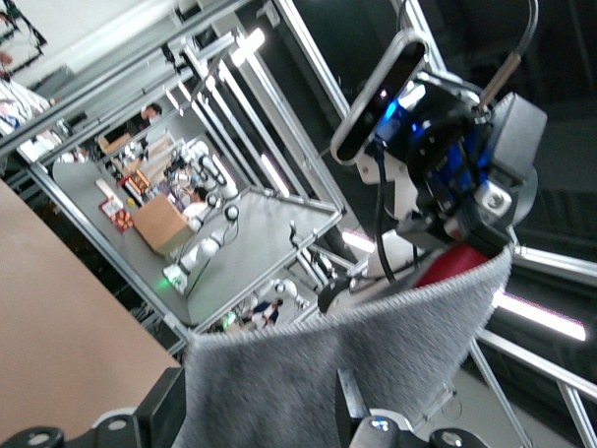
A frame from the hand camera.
1. What left/right and up/down correction puts the red cloth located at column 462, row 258 dead ahead of the jaws? Reply in plain English.
In the plane at right angles to the fingers, the tool must move to align with the red cloth by 4.5 inches right and 1.8 inches up.
2. Quick one: depth of the red cloth? Reply in plain English.
From where the picture was taken, the red cloth is about 8.7 inches away.
